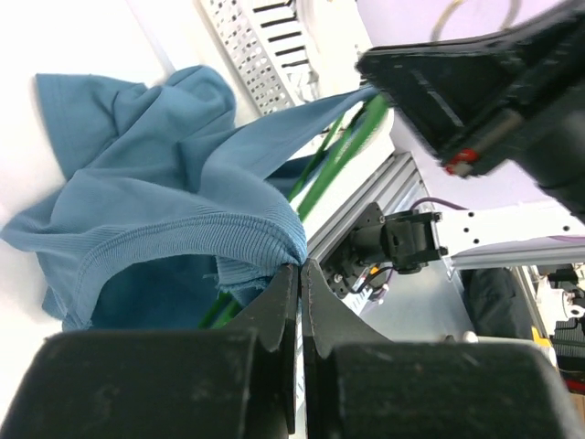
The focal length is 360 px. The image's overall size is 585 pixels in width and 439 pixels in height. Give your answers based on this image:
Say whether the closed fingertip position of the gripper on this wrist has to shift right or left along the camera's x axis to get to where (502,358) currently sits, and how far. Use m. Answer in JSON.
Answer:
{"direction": "right", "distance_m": 0.018}

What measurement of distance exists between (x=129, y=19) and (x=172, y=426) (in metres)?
0.46

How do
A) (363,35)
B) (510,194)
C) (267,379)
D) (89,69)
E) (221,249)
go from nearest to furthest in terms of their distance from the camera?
(267,379) < (221,249) < (89,69) < (363,35) < (510,194)

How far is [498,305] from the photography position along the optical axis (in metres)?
0.83

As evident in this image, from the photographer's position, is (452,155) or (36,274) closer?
(452,155)

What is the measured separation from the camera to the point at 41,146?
31.1 centimetres

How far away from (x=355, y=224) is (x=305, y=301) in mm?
518

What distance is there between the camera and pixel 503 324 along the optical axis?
82.3 cm

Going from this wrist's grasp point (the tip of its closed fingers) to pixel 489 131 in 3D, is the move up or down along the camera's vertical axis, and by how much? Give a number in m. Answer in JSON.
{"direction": "up", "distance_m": 0.067}

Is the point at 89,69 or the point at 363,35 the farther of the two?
the point at 363,35

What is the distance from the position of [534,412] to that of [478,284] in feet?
3.11

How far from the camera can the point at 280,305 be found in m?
0.09

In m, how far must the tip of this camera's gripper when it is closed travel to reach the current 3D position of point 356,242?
0.44

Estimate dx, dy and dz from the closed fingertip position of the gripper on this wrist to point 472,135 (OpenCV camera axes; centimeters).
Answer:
(9.6, -6.6, 4.8)

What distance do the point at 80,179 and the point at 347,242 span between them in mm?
396

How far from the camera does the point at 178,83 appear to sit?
37.4cm

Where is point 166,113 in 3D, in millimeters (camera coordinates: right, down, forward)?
(-129, -105, 352)

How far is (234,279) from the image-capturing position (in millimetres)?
152

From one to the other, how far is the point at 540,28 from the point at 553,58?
16 mm

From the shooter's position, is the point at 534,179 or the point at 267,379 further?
the point at 534,179

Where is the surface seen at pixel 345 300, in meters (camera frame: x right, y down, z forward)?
(0.076, 0.127, 0.565)

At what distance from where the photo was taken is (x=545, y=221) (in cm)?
44.0

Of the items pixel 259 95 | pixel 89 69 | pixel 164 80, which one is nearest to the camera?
pixel 89 69

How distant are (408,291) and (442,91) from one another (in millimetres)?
559

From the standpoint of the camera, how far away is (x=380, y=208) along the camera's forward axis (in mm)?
667

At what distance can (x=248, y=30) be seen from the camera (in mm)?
410

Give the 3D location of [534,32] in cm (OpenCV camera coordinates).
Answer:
(11.2, -8.8, 16.7)
